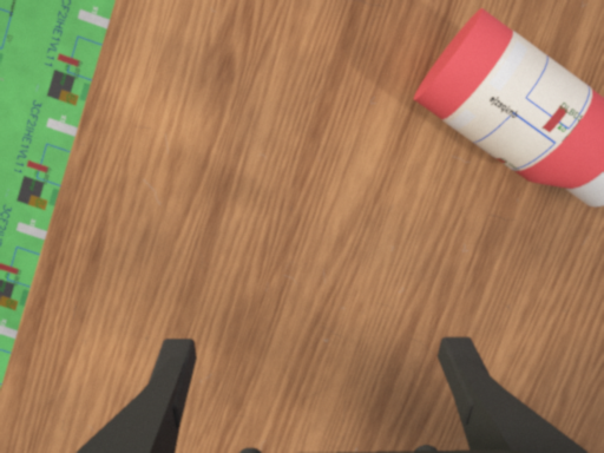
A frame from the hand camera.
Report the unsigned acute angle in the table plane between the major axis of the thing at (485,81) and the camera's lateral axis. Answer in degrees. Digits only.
34
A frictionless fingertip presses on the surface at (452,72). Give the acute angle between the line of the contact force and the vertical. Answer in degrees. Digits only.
32
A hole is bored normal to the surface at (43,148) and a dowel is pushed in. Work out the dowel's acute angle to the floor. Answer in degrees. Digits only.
90
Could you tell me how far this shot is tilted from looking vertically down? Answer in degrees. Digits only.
5
